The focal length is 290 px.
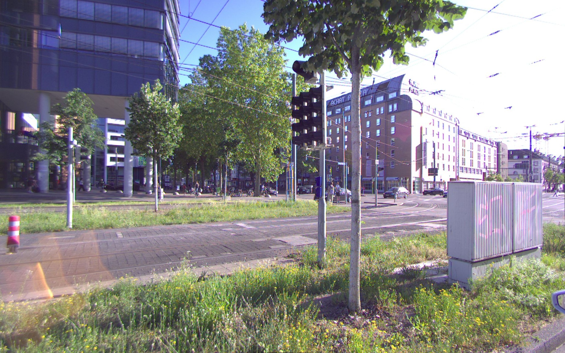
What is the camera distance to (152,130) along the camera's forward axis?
1442cm

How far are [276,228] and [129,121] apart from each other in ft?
29.5

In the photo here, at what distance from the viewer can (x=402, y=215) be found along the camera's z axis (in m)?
15.2

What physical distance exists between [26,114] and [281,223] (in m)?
51.5

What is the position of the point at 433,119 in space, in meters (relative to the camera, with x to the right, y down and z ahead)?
(40.03, -15.25, 77.92)

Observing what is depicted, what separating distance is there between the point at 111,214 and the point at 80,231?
3050 mm

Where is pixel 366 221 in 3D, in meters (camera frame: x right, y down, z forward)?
(3.48, 1.77, 12.35)

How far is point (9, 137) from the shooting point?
116 ft

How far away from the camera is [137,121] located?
1368 centimetres

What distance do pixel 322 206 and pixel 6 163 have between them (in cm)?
3630

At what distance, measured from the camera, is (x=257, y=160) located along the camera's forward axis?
120ft

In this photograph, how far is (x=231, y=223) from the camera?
11.4 m

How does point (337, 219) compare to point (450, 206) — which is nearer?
point (450, 206)

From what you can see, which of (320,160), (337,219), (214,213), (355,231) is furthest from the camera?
(214,213)

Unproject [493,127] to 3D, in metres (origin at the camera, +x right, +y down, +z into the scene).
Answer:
(14.72, -3.46, 20.44)

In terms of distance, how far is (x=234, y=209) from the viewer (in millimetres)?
16112

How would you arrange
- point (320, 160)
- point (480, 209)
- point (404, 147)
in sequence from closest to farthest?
point (480, 209)
point (320, 160)
point (404, 147)

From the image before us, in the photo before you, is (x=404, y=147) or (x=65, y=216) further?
(x=404, y=147)

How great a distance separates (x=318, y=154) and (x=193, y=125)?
1400 inches

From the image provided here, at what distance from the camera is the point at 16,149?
2892 centimetres

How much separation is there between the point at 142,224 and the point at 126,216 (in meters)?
1.41

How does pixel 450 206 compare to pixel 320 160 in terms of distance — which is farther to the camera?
pixel 320 160

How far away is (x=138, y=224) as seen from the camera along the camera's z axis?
11134 mm
